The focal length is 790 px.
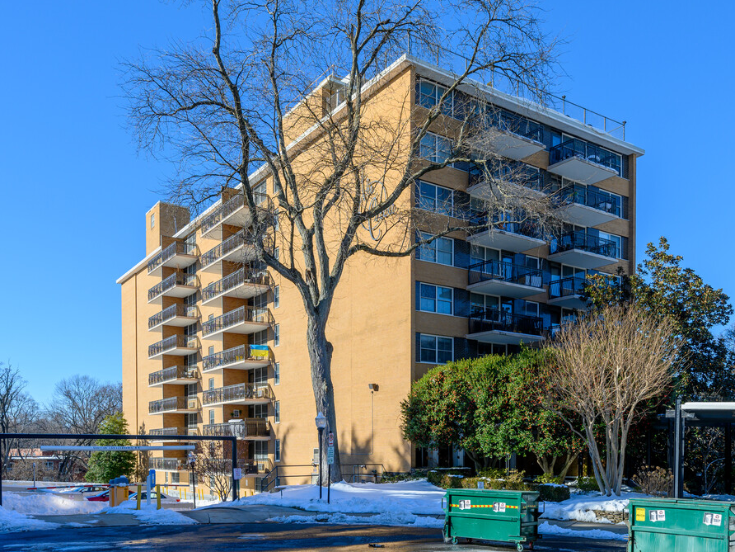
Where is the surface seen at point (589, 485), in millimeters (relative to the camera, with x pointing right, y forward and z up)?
(7748, 27789, -7304)

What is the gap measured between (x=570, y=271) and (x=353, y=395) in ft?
48.0

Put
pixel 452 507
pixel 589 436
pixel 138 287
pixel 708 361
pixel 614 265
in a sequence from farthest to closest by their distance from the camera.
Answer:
pixel 138 287 → pixel 614 265 → pixel 708 361 → pixel 589 436 → pixel 452 507

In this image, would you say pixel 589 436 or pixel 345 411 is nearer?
pixel 589 436

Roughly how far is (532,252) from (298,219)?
1802 cm

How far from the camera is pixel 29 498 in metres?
23.8

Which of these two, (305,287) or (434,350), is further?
(434,350)

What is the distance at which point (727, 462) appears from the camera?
1050 inches

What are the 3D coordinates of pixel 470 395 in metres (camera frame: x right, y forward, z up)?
(4.13, 31.67, -4.77)

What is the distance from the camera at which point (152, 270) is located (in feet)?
213

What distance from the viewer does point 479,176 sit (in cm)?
3910

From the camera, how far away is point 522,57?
27766 mm

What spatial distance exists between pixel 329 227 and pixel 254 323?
1020 cm

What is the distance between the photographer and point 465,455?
3650cm

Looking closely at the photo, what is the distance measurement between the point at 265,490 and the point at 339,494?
19077mm

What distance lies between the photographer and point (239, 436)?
48.0 m

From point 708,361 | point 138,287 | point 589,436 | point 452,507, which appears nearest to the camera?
point 452,507

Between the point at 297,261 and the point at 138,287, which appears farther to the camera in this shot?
the point at 138,287

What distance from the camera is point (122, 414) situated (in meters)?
64.9

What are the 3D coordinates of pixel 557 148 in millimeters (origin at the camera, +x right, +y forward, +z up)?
(10420, 43455, 6970)

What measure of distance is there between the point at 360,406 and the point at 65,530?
2112cm

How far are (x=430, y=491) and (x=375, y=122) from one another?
13.7 metres

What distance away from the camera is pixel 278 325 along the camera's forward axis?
48592 millimetres
